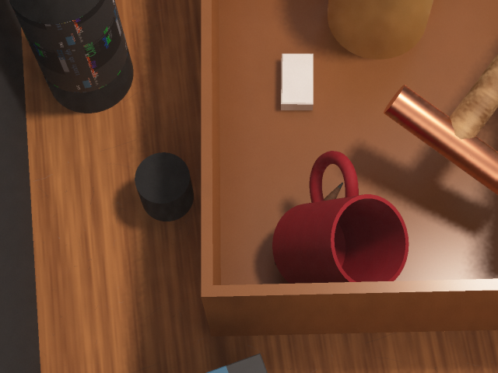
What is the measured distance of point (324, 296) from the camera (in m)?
0.68

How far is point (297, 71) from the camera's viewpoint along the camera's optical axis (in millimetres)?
857

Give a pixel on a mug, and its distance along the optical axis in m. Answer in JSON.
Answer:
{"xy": [357, 234], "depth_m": 0.788}

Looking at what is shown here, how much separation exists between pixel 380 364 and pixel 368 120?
0.21m

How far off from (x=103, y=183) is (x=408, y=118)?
0.27 meters

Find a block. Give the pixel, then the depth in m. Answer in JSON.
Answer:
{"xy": [296, 81], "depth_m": 0.853}

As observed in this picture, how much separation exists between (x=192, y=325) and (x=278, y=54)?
0.832ft

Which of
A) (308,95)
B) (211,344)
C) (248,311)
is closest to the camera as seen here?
(248,311)

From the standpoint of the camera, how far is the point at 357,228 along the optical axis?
786 millimetres

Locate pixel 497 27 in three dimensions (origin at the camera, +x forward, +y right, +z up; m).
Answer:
(0.884, 0.222, 0.142)

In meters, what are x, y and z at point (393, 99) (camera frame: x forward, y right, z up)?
(0.758, 0.110, 0.066)

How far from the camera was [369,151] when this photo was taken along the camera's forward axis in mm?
843

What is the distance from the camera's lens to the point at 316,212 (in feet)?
2.42

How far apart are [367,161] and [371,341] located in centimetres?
15.4

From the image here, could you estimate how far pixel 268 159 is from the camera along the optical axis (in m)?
0.84

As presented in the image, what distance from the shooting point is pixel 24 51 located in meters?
0.89

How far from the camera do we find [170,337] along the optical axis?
0.79 meters

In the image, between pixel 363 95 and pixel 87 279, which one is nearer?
pixel 87 279

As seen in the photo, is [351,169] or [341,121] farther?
[341,121]
